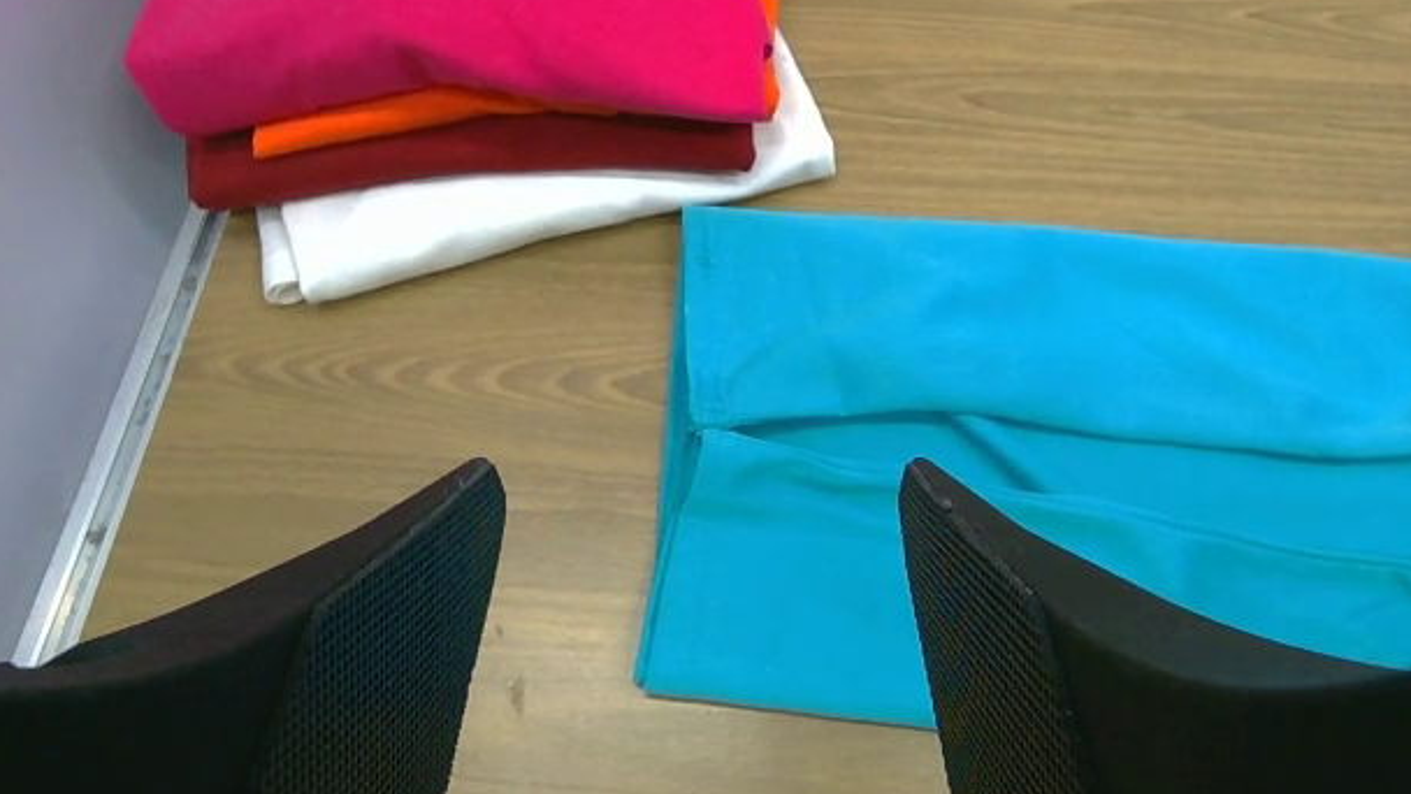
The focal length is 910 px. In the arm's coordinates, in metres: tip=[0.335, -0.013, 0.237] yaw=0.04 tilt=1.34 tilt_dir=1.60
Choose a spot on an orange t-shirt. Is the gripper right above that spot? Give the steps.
Orange t-shirt: pixel (400, 112)
Going straight down, the gripper lands at: (703, 673)
Error right in the image: about -0.127 m
Error up in the image: about 0.211 m
Image right, in the arm's axes = (cos(yaw), sin(yaw)) = (cos(0.04), sin(0.04)) = (0.999, 0.040)
Image up, in the arm's axes = (-sin(yaw), cos(yaw)) = (-0.040, 0.999)
Move = error right * image right + error up * image up = -0.127 * (0.999, 0.040) + 0.211 * (-0.040, 0.999) = (-0.135, 0.206) m
New position = tip + move = (0.335, -0.013) + (-0.135, 0.206) = (0.200, 0.193) m
Length of the move = sqrt((-0.135)^2 + 0.206^2) = 0.246 m
Lined up (within 0.02 m)? 0.246 >= 0.02, so no
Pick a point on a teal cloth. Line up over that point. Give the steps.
Teal cloth: pixel (1231, 423)
Going straight down, the gripper lands at: (703, 673)
Error right in the image: about 0.224 m
Error up in the image: about 0.100 m
Image right, in the arm's axes = (cos(yaw), sin(yaw)) = (cos(0.04), sin(0.04)) = (0.999, 0.040)
Image up, in the arm's axes = (-sin(yaw), cos(yaw)) = (-0.040, 0.999)
Move = error right * image right + error up * image up = 0.224 * (0.999, 0.040) + 0.100 * (-0.040, 0.999) = (0.220, 0.109) m
New position = tip + move = (0.335, -0.013) + (0.220, 0.109) = (0.555, 0.096) m
Length of the move = sqrt(0.220^2 + 0.109^2) = 0.246 m
Lined up already (within 0.02 m)? 0.246 >= 0.02, so no
